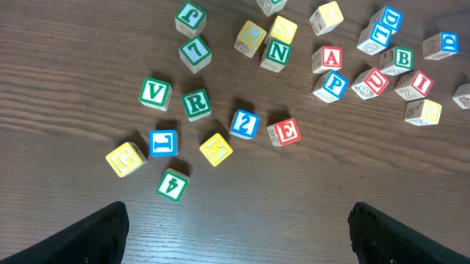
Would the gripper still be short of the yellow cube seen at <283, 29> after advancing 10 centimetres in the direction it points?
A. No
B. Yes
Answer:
B
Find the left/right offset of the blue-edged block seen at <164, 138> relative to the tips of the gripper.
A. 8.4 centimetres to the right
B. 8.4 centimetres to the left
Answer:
B
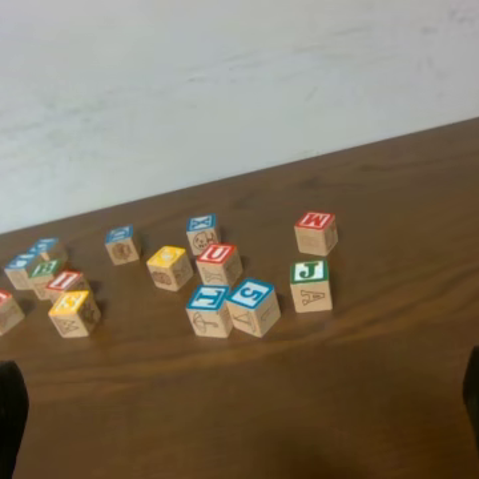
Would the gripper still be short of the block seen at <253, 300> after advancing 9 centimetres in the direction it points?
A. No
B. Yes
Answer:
B
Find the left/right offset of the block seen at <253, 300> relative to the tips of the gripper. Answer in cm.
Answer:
1.3 centimetres to the right
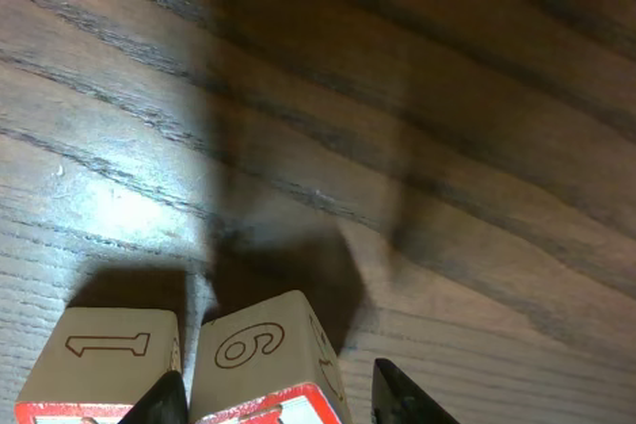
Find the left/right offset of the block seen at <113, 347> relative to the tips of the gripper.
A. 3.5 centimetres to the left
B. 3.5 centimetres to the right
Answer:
A
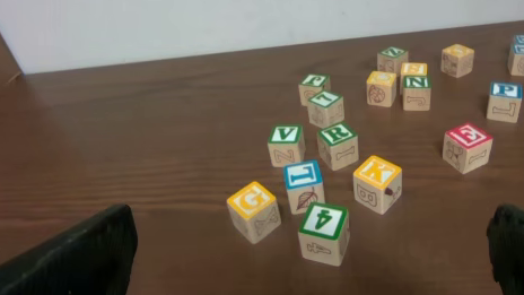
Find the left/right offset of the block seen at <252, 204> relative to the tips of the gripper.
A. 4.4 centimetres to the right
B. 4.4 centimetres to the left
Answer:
B
